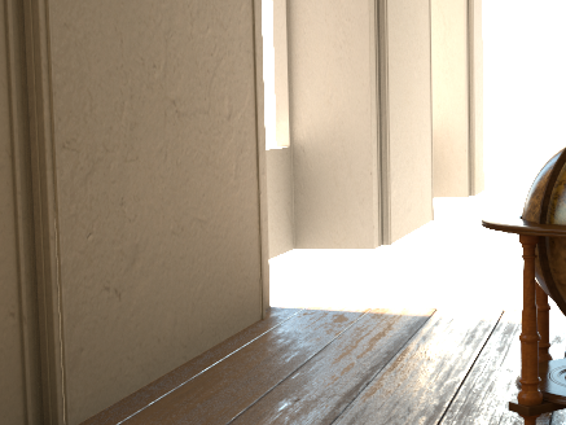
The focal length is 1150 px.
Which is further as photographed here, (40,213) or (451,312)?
(451,312)

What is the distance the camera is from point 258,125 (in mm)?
8350

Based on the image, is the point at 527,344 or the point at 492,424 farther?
the point at 492,424

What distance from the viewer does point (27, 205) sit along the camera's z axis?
5413mm

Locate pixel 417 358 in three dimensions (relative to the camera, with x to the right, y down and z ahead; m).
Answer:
(0.81, 0.88, 6.87)

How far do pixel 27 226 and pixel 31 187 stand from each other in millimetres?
178

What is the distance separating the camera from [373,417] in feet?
18.2

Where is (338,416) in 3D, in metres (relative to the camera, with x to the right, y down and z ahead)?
(0.27, 1.00, 5.63)

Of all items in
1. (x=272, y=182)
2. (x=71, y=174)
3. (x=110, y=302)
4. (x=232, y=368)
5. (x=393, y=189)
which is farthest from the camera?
(x=393, y=189)

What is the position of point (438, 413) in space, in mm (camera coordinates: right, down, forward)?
(759, 986, 5562)

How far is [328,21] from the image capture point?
41.2ft

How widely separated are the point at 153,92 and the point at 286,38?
6.23 meters

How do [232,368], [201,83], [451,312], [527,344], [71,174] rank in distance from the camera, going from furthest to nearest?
[451,312], [201,83], [232,368], [71,174], [527,344]

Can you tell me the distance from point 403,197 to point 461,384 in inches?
305

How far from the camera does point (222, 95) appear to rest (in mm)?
7654

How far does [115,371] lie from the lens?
6084 millimetres

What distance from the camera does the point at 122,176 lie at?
20.2ft

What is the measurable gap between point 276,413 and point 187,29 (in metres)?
2.56

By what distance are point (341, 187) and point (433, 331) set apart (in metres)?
5.08

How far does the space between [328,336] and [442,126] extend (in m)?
13.0

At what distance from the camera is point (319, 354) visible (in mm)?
7099

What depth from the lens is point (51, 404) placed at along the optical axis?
549 centimetres

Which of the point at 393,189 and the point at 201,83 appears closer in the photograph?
the point at 201,83
